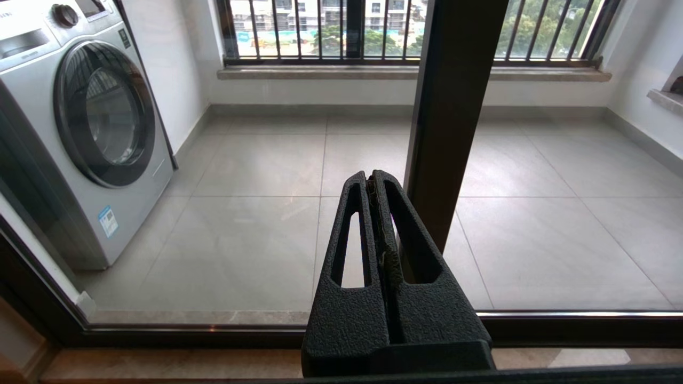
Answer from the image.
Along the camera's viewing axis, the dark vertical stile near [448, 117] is 51.4 centimetres out.
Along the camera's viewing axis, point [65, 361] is 99.0 centimetres out.
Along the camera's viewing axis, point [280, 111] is 225.1 centimetres out.
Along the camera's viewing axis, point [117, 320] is 107.9 centimetres out.
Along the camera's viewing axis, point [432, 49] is 46.8 centimetres out.
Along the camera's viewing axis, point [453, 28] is 43.4 centimetres out.
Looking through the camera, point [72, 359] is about 99.5 centimetres away.
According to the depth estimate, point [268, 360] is 98.3 centimetres from the camera.
